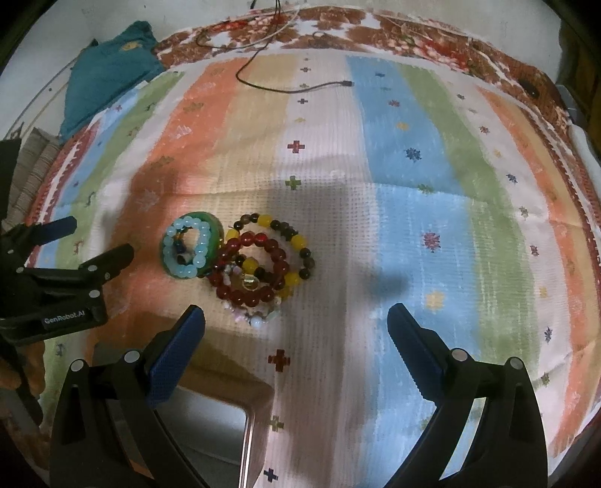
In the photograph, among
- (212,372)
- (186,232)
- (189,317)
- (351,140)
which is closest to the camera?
(189,317)

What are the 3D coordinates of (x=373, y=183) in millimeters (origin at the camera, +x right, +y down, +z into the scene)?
(75, -63, 222)

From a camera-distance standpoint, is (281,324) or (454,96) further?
(454,96)

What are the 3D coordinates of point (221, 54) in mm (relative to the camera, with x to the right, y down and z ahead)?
(-201, -490, 416)

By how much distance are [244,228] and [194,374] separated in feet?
0.47

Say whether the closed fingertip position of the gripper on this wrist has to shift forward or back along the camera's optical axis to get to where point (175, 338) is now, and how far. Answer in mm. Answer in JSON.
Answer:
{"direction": "back", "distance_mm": 51}

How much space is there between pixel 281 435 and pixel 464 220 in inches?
10.79

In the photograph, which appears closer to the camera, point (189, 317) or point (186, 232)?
point (189, 317)

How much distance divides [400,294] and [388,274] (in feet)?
0.07

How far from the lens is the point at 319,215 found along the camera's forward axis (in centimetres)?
21.7

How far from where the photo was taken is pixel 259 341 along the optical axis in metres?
0.18

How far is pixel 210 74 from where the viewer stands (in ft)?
1.19

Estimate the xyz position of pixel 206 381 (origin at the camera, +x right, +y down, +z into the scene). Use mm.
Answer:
(-66, 96, 133)

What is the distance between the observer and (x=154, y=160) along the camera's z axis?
270mm

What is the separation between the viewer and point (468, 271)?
18.5 cm

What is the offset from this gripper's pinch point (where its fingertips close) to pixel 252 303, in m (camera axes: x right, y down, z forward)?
(-0.040, 0.010, 0.052)

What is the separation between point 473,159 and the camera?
0.788 feet

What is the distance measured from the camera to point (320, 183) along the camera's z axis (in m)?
0.23

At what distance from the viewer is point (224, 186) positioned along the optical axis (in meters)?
0.24

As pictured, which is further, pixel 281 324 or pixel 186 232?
pixel 186 232

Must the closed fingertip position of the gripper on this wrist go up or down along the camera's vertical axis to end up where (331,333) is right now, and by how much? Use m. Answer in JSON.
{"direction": "down", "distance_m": 0.034}

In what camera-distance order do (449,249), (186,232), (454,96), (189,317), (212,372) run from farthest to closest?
(454,96), (186,232), (449,249), (212,372), (189,317)

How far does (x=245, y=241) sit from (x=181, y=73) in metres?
0.51

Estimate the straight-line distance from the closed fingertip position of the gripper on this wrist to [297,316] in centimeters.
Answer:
5.9

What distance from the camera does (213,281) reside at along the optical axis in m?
0.19

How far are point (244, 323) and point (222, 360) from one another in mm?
40

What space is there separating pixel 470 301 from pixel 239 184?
26.8cm
